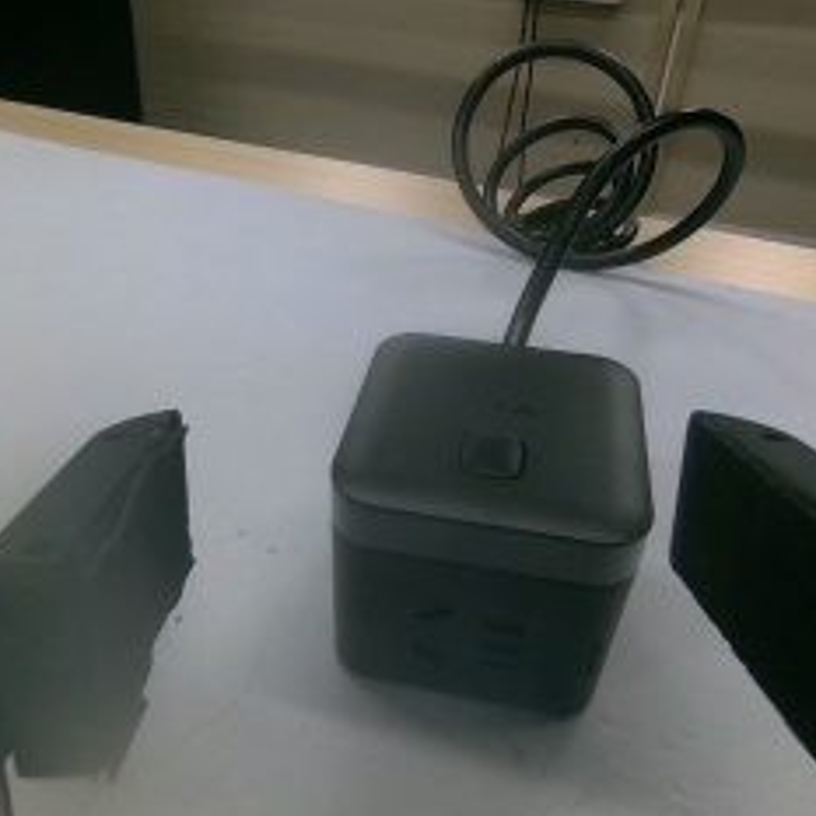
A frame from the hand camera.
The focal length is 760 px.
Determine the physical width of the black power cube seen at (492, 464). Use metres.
0.054 metres.

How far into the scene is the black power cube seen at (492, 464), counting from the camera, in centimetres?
14.3 centimetres.

